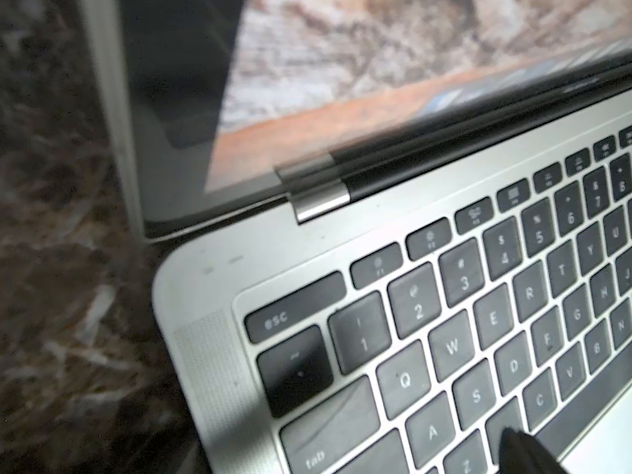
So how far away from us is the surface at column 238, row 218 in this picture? around 10.1 centimetres
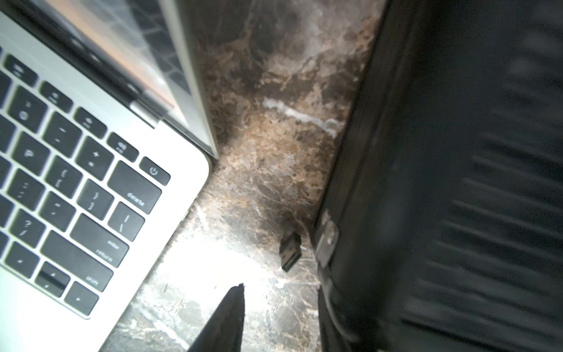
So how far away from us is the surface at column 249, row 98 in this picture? around 10.3 centimetres
